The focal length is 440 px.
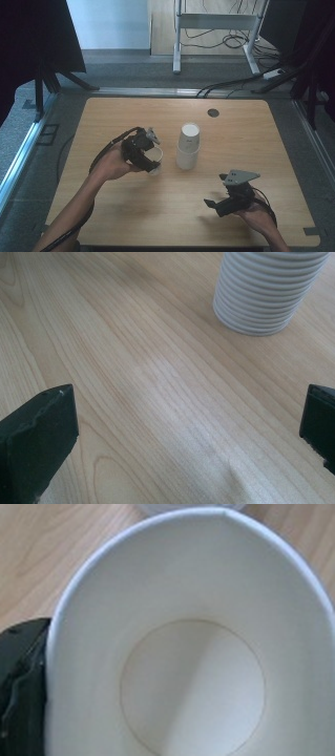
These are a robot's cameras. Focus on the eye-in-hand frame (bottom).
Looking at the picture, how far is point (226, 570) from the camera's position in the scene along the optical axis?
0.103 meters

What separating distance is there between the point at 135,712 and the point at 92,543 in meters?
0.138

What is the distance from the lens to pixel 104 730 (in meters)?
0.110

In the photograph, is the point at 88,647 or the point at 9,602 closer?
the point at 88,647

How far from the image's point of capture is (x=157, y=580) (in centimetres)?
10.6

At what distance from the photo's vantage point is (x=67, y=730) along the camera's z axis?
0.094 metres

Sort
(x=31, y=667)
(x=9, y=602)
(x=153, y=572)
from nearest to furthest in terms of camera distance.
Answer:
1. (x=31, y=667)
2. (x=153, y=572)
3. (x=9, y=602)

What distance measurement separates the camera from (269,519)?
23.3 cm

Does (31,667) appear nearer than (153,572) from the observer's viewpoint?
Yes

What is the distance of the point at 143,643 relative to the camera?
122mm

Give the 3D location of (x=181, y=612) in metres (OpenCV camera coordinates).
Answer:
(0.004, -0.004, 0.119)

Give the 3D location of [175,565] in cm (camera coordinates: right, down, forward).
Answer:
(0.2, -1.5, 10.4)

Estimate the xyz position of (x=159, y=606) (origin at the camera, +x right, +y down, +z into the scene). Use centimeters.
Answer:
(-0.2, -0.6, 11.5)

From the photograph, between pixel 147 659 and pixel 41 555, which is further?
pixel 41 555

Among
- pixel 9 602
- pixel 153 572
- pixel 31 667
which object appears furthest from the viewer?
pixel 9 602

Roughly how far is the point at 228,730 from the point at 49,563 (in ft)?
0.509

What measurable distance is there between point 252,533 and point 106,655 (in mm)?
46

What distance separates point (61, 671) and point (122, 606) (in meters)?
0.023

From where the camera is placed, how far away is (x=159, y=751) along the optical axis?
0.122 metres

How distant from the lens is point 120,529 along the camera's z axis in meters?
0.238

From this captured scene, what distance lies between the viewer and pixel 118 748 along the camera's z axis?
112mm

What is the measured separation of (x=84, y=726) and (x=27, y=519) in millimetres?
175

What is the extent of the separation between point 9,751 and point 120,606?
0.046 m
